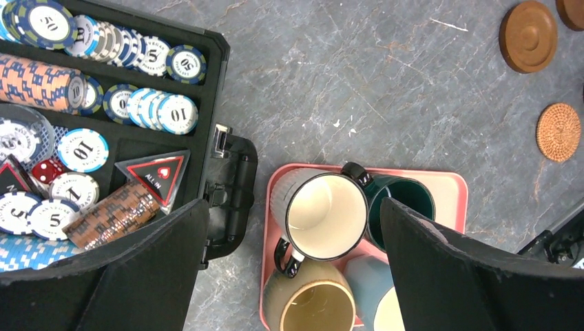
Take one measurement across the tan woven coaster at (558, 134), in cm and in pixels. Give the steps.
Actual size ≈ 10.0 cm
Opposite edges: (558, 103), (558, 161)
Size in pixels = 161 - 103 = 58 px
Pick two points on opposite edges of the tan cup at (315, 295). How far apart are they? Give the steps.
Actual size ≈ 9.6 cm
Opposite edges: (264, 295), (352, 295)
Size in pixels = 352 - 264 = 88 px
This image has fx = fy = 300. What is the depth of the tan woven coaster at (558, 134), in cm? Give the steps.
Depth = focal length × actual size / size in pixels = 300 × 10.0 / 58 = 51.7 cm
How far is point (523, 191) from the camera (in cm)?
49.6
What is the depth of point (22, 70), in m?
0.24
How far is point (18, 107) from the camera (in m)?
0.25
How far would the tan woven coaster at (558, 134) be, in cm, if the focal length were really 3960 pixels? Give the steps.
Depth = focal length × actual size / size in pixels = 3960 × 10.0 / 58 = 682.8 cm
